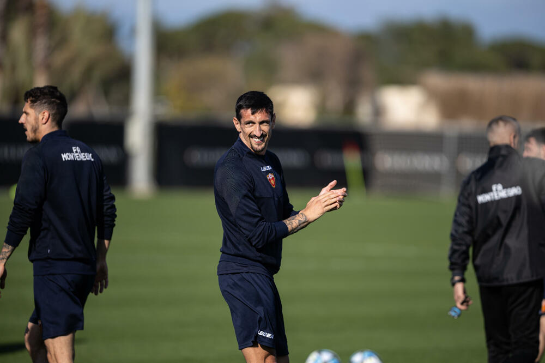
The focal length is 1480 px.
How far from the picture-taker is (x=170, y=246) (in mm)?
34000

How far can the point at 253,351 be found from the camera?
33.8ft

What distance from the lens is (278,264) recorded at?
10.9 meters

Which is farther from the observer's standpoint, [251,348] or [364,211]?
[364,211]

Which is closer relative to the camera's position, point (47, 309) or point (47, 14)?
point (47, 309)

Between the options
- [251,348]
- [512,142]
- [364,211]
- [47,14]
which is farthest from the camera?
[47,14]

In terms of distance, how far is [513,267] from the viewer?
467 inches

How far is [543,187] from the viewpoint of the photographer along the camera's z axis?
12023 mm

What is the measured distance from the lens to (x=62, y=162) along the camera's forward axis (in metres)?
11.2

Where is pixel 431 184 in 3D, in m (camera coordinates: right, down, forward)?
(6.89, 0.13, 63.91)

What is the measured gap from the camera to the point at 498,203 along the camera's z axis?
11984mm

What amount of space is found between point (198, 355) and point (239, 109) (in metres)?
6.42

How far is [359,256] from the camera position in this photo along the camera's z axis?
32937mm

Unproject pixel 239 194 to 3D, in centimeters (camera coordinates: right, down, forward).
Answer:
(-23, 9, 1025)

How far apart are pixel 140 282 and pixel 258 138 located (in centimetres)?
1500

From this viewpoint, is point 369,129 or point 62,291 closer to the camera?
point 62,291

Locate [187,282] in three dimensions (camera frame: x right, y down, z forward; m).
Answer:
(-1.49, 1.76, 25.77)

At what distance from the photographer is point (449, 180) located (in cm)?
6378

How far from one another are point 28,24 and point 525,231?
213ft

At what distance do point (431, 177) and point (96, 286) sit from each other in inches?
2057

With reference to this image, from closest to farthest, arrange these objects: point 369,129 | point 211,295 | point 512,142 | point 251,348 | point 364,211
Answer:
1. point 251,348
2. point 512,142
3. point 211,295
4. point 364,211
5. point 369,129

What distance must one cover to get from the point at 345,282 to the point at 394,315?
217 inches

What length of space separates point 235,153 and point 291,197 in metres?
46.3
